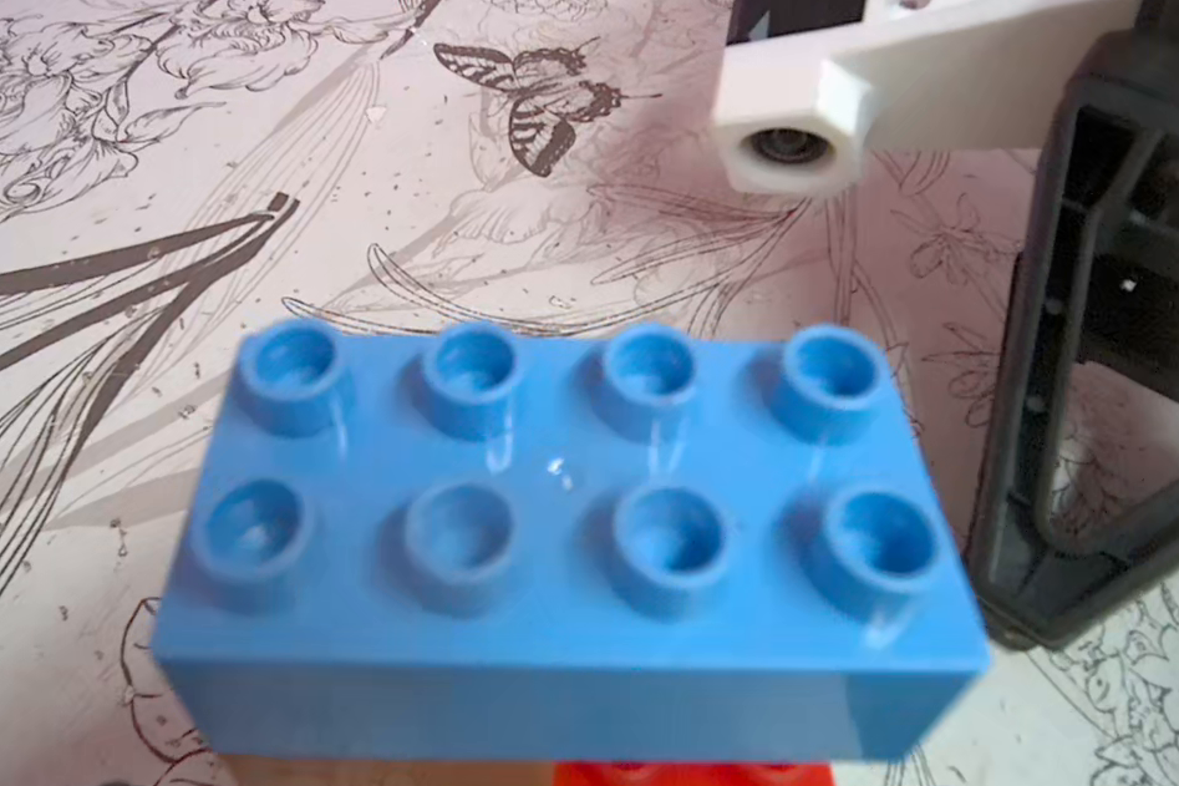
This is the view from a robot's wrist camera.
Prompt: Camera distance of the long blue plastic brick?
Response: About 6.9 cm.

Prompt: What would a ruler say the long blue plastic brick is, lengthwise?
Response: About 6.0 cm.

